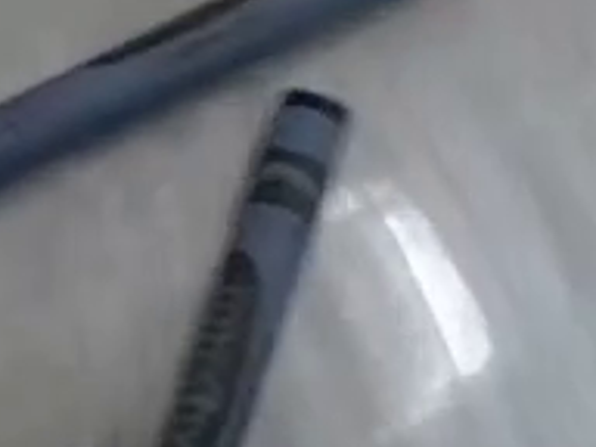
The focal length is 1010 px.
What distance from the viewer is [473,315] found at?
11.0cm

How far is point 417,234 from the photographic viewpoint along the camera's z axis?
0.110 metres

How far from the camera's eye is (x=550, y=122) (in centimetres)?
11.4

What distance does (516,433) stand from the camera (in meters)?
0.109

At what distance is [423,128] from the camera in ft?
0.368

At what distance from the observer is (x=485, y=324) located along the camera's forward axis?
0.110 meters
